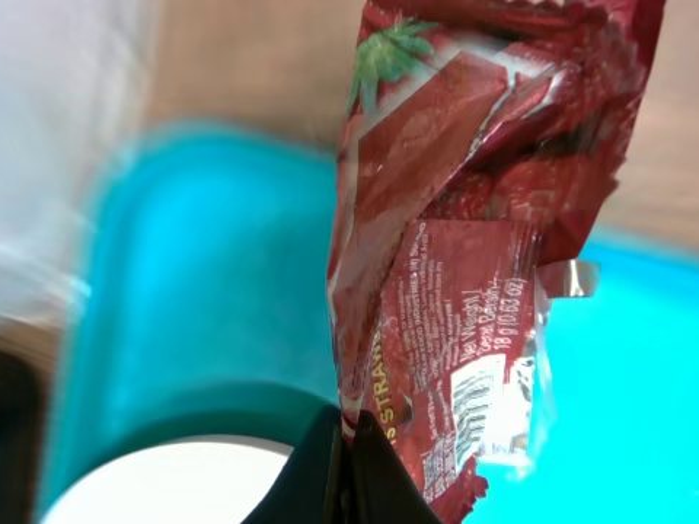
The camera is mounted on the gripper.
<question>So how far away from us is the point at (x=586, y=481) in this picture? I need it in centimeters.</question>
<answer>Roughly 20cm</answer>
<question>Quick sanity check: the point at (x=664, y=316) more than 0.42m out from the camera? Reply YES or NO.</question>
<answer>NO</answer>
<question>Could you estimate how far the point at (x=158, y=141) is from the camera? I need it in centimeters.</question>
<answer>Roughly 19cm</answer>
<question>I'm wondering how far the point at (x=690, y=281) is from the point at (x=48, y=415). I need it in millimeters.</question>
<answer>Roughly 277mm</answer>
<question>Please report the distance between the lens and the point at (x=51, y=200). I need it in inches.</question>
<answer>Roughly 8in</answer>
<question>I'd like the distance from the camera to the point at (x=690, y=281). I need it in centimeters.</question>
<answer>Roughly 18cm</answer>
